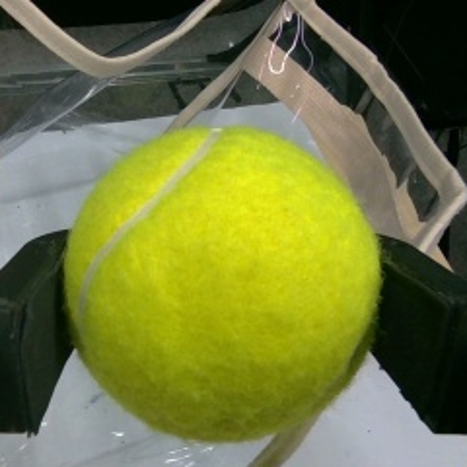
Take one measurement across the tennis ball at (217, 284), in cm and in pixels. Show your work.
True span ≈ 5.9 cm
Opposite edges: (65, 284), (380, 284)
Span in the image = 380 - 65 = 315 px
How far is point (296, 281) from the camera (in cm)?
6.8
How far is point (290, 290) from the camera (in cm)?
6.8
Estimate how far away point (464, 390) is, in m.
0.07
